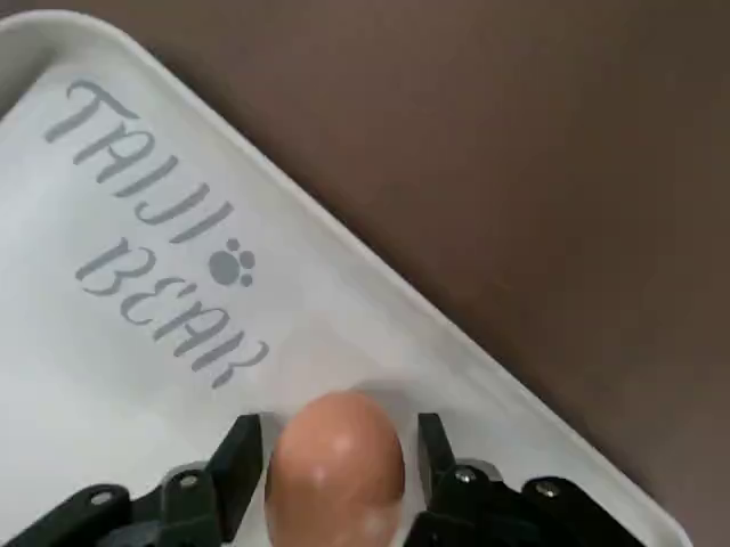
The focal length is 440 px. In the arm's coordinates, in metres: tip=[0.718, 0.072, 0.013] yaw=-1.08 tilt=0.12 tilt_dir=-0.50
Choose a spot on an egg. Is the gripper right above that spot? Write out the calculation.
Egg: at (335, 460)
Going straight down, the gripper lands at: (342, 429)
Error right in the image ≈ -0.003 m
Error up in the image ≈ 0.003 m
Image right, in the arm's axes = (cos(yaw), sin(yaw)) = (cos(-1.08), sin(-1.08)) = (0.471, -0.882)
Image up, in the arm's axes = (-sin(yaw), cos(yaw)) = (0.882, 0.471)
Move = error right · image right + error up · image up = -0.003 · (0.471, -0.882) + 0.003 · (0.882, 0.471) = (0.001, 0.004) m
New position = tip + move = (0.718, 0.072) + (0.001, 0.004) = (0.719, 0.076) m
Length of the move = √(0.001² + 0.004²) = 0.004 m
Lined up (within 0.02 m)? 0.004 < 0.02, so yes
